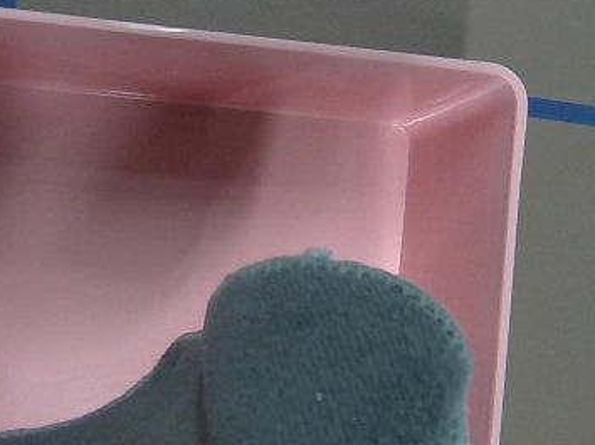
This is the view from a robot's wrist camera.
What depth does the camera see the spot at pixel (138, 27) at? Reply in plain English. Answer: In camera coordinates, the spot at pixel (138, 27) has a depth of 27 centimeters.
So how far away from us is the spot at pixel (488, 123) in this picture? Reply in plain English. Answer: The range from the camera to the spot at pixel (488, 123) is 31 centimeters.
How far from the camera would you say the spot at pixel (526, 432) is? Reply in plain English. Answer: The z-distance from the camera to the spot at pixel (526, 432) is 40 centimeters.
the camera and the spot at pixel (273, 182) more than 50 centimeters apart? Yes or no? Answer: no
